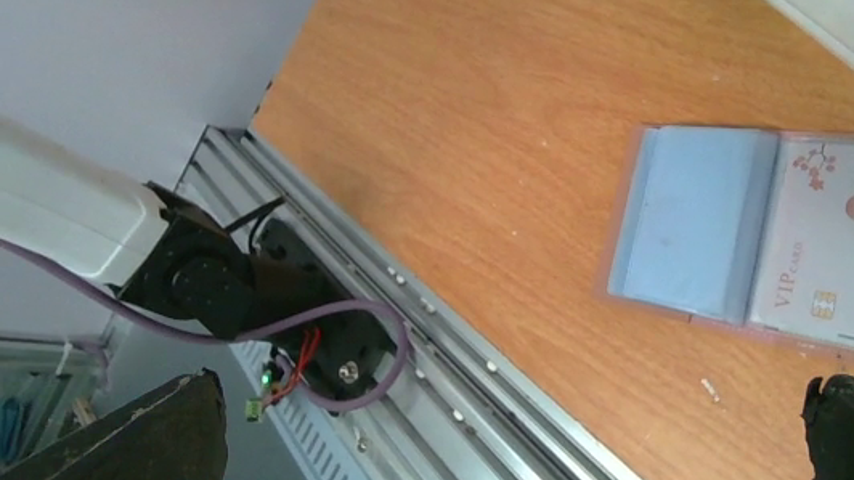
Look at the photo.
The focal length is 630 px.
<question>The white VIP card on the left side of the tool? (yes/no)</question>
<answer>no</answer>
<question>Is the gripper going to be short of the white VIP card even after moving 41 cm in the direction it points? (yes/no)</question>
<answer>no</answer>
